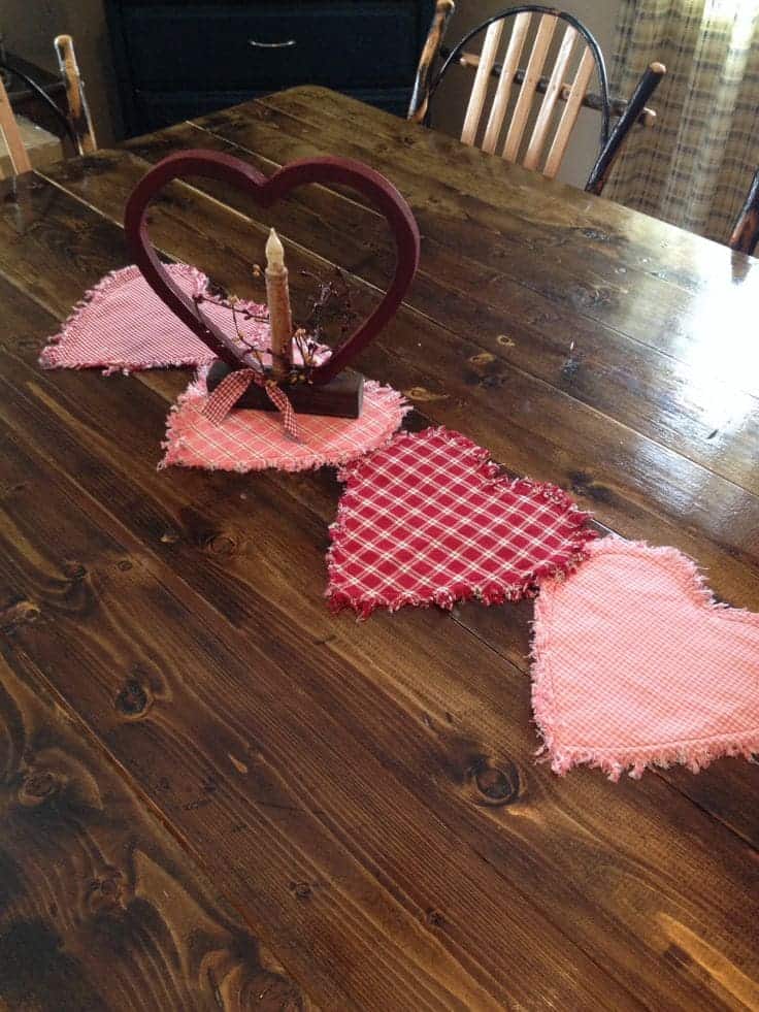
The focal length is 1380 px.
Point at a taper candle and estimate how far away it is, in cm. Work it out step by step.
Location: (278, 305)
Edges: (272, 228), (283, 374)
Span in pixels = sqrt((283 - 272)^2 + (374 - 228)^2) = 146 px
True span: about 11.7 cm
Depth = focal length * true span / span in pixels = 1380 * 11.7 / 146 = 110.6 cm
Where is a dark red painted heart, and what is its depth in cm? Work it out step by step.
Location: (268, 198)
Edges: (126, 215), (417, 256)
Span in pixels = sqrt((417 - 126)^2 + (256 - 215)^2) = 294 px
True span: about 23.2 cm
Depth = focal length * true span / span in pixels = 1380 * 23.2 / 294 = 108.9 cm
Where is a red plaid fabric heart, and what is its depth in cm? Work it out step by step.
Location: (444, 529)
Edges: (331, 529), (587, 527)
Span in pixels = sqrt((587 - 331)^2 + (529 - 527)^2) = 256 px
True span: about 19.8 cm
Depth = focal length * true span / span in pixels = 1380 * 19.8 / 256 = 106.7 cm
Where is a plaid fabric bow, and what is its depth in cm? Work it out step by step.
Location: (239, 388)
Edges: (213, 391), (294, 412)
Span in pixels = sqrt((294 - 213)^2 + (412 - 391)^2) = 84 px
True span: about 6.9 cm
Depth = focal length * true span / span in pixels = 1380 * 6.9 / 84 = 113.4 cm
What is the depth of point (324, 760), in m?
0.93
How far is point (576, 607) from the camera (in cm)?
102.0
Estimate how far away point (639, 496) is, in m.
1.10
